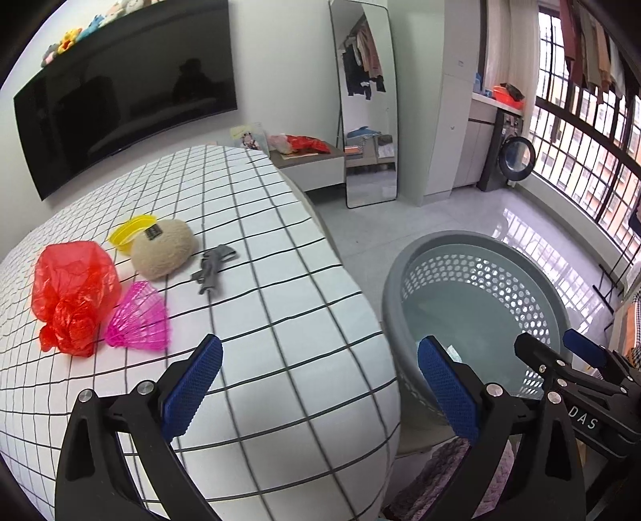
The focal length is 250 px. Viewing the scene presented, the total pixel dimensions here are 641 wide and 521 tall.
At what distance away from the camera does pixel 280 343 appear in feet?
0.565

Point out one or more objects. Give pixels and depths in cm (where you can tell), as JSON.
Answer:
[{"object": "basket", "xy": [473, 277], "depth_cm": 33.9}, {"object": "beige fuzzy ball", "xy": [164, 253], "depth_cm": 20.3}, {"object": "grey toy gun", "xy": [214, 267], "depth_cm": 21.4}, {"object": "yellow bowl", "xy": [132, 233]}, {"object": "checked bed", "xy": [281, 321], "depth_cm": 18.5}, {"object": "red plastic bag", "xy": [74, 297]}]

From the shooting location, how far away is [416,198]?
5.371 feet

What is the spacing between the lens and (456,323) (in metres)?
0.381

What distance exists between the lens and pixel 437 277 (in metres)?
0.347

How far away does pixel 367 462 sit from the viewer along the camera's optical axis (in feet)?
0.373

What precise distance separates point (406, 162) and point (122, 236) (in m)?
1.719

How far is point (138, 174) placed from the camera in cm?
46.5

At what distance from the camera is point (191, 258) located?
0.239 metres

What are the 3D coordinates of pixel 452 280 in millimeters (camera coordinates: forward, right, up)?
(352, 211, -20)

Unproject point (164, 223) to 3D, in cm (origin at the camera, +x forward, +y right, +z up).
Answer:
(21.6, -16.3, 4.6)

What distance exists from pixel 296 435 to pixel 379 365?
0.076 meters

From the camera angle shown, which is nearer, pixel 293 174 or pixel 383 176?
pixel 293 174

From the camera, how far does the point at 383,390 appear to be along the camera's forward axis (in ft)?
0.497

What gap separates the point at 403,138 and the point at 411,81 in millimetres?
425

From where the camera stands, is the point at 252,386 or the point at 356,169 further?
the point at 356,169

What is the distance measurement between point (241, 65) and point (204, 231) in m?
1.277

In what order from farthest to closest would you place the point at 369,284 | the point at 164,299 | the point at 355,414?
the point at 369,284, the point at 164,299, the point at 355,414
